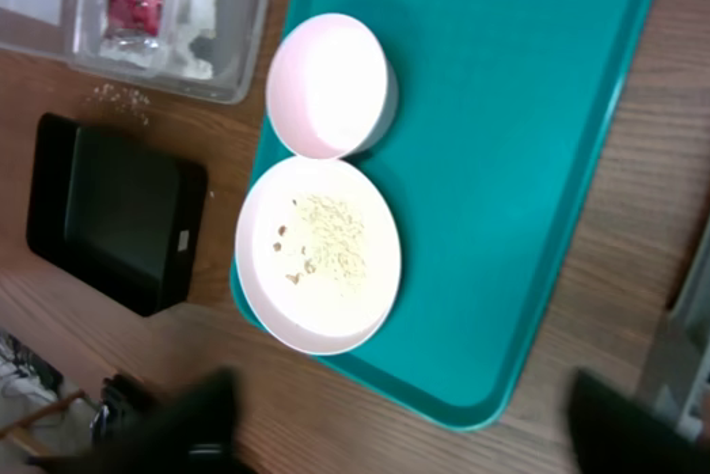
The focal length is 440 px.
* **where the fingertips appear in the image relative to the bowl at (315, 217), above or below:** Below
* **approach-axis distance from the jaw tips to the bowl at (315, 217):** 313 mm
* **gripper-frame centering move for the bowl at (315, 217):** Left: 83 mm, down: 94 mm
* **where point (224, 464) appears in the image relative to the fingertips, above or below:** Below
